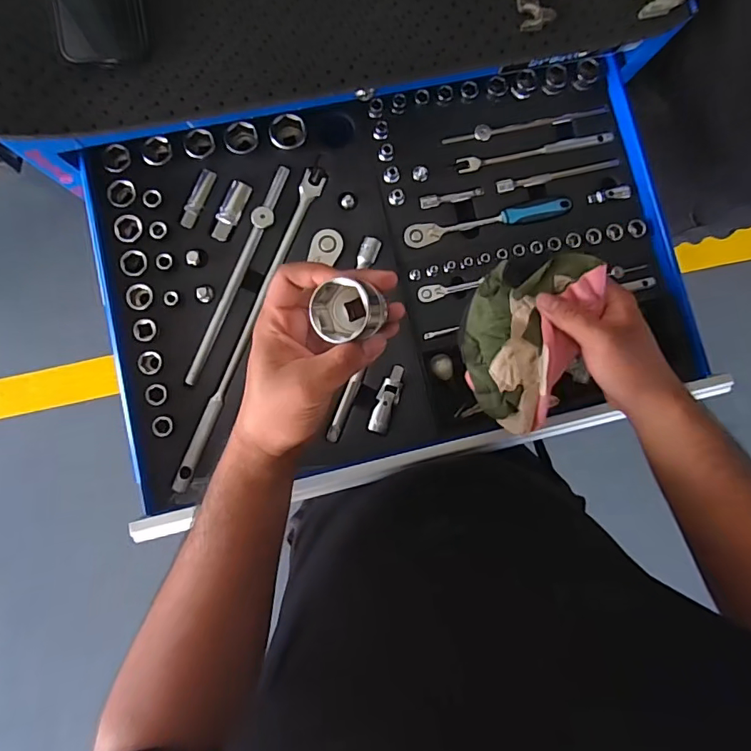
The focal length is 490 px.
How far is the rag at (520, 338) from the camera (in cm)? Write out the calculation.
Opposite edges: (581, 253), (509, 433)
Physical span ~ 17.4 cm
Apparent span = sqrt((581 - 509)**2 + (433 - 253)**2) = 194 px
Distance from the camera = focal length * physical span / apparent span = 490 * 17.4 / 194 = 43.9 cm
